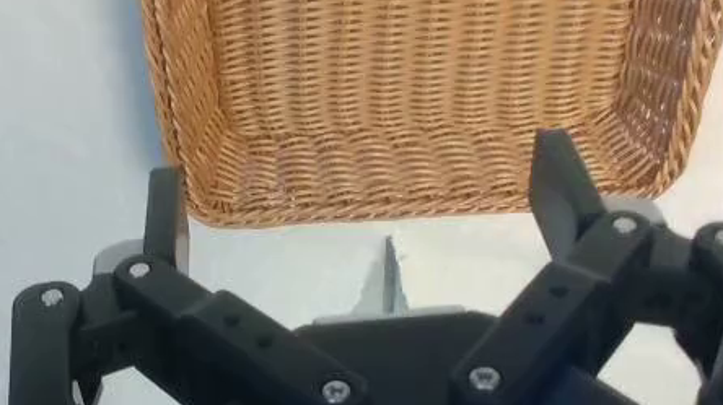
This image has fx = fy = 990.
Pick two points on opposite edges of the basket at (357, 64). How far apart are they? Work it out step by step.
True size ≈ 29.9 cm
Opposite edges: (151, 76), (719, 44)
Apparent size = √((719 − 151)² + (76 − 44)²) = 569 px
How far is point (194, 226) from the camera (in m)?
0.693
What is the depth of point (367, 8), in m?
0.560
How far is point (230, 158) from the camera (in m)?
0.617
